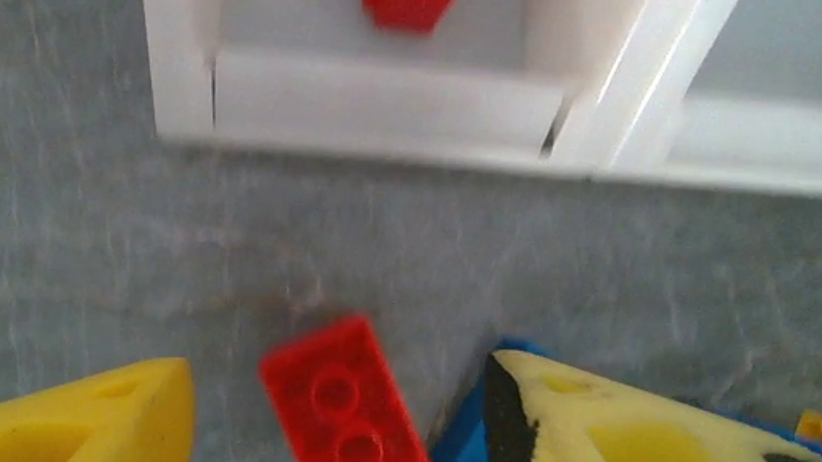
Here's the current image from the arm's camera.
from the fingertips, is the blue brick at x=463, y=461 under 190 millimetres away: Yep
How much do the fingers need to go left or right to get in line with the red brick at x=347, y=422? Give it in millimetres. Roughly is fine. Right 5 millimetres
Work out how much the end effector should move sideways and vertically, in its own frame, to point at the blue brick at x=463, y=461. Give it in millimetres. Right 36 millimetres / down 78 millimetres
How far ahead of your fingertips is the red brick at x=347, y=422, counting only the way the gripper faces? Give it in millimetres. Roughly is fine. 52 millimetres
